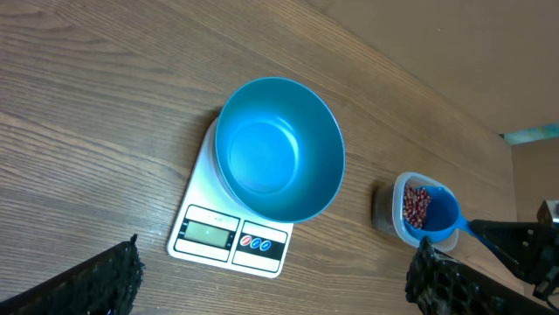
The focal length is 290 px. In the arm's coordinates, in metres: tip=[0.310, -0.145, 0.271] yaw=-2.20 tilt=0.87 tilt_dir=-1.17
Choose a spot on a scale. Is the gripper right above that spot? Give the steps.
Scale: pixel (222, 237)
Going straight down, the gripper lands at: (152, 237)
Gap right in the picture: about 0.076 m
Gap up in the picture: about 0.001 m
Picture right, in the arm's axes = (cos(yaw), sin(yaw)) = (cos(-2.20), sin(-2.20)) = (-0.589, -0.808)
Picture up, in the arm's axes = (-sin(yaw), cos(yaw)) = (0.808, -0.589)
Move = gap right * picture right + gap up * picture up = 0.076 * (-0.589, -0.808) + 0.001 * (0.808, -0.589) = (-0.044, -0.062) m
Goal = tip + move = (0.310, -0.145) + (-0.044, -0.062) = (0.266, -0.207) m
Length of the move = sqrt((-0.044)^2 + (-0.062)^2) = 0.076 m
Lined up (within 0.02 m)? 0.076 >= 0.02, so no
